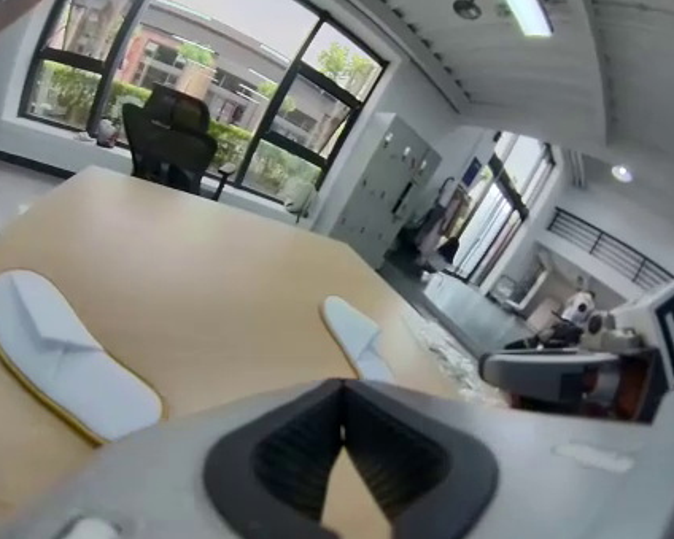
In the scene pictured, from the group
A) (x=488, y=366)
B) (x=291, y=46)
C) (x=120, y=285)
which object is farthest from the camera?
(x=291, y=46)

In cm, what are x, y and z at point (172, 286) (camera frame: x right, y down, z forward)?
(-24.9, 2.8, 31.9)

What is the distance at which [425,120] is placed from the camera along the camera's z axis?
2594mm

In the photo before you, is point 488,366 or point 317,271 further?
point 317,271

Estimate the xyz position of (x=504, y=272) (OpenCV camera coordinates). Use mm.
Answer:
(4561, 112, 5778)

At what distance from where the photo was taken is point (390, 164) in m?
2.284

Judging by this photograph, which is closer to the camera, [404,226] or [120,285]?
[120,285]

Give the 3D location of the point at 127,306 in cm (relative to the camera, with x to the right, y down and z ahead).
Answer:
(-26.6, 4.9, 24.5)

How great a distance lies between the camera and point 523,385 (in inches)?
5.34

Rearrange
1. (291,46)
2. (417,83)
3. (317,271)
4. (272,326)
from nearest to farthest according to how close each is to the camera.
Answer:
(272,326), (317,271), (291,46), (417,83)

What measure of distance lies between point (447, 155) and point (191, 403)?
12.240 feet

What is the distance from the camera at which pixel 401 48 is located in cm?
198.1

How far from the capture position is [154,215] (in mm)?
451

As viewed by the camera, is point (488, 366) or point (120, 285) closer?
point (488, 366)

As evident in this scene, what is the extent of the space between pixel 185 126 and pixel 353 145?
1.939 m

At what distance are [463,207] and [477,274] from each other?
2.984 metres

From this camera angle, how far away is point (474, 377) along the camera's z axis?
53.2 centimetres

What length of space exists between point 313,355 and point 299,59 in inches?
109.41

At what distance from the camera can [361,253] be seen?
2778 mm

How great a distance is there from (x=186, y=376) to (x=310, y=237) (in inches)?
28.22

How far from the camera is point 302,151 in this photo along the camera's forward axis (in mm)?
2560

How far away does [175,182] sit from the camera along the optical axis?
110.1 cm

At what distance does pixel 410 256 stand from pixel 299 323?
324.8 cm
